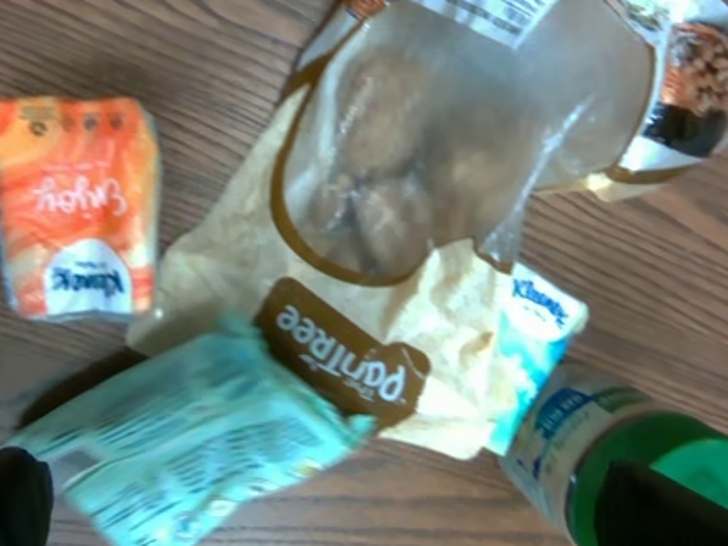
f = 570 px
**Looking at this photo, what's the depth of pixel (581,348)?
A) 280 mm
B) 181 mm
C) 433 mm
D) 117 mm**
A

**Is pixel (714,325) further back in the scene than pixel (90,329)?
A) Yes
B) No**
A

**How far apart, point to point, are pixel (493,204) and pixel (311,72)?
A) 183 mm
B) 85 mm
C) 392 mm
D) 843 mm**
B

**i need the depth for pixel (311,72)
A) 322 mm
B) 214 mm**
B

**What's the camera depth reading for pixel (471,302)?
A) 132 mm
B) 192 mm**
B

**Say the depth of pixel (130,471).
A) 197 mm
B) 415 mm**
A

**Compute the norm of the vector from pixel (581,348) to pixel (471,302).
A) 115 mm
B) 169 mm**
A

